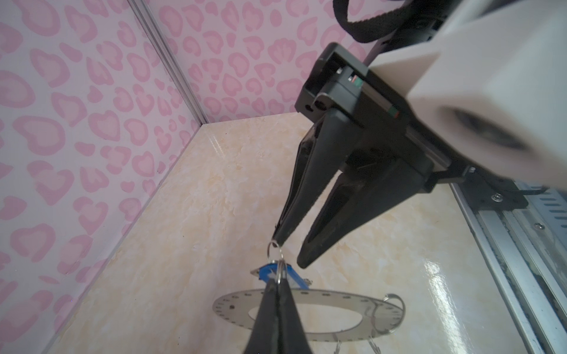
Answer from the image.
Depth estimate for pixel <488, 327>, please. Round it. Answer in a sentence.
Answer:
The depth is 24cm.
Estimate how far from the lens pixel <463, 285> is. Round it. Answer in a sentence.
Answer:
It's roughly 27cm from the lens.
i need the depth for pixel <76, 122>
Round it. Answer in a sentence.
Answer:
It's 44cm away.
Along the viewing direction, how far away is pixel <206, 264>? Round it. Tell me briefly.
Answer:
Around 39cm.
